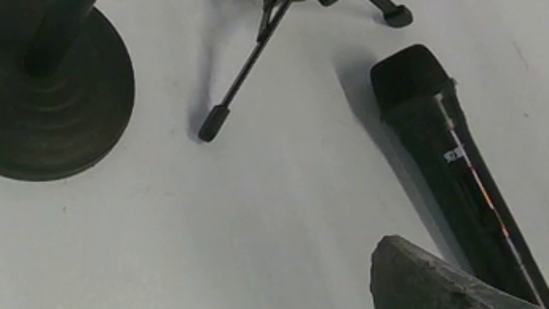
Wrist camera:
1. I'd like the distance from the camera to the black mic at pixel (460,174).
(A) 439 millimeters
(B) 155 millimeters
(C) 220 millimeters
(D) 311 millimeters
(A)
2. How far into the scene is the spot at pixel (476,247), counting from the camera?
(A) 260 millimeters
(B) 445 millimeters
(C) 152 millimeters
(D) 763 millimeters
(B)
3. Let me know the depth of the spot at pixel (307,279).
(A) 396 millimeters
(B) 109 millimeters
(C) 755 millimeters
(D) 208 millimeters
(A)
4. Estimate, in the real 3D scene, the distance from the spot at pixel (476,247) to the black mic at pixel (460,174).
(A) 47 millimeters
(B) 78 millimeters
(A)
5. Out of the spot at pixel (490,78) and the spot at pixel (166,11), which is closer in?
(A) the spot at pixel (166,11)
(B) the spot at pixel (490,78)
(A)
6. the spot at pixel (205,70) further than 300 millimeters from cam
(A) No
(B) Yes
(B)
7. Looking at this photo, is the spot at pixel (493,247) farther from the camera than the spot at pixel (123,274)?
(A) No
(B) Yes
(B)
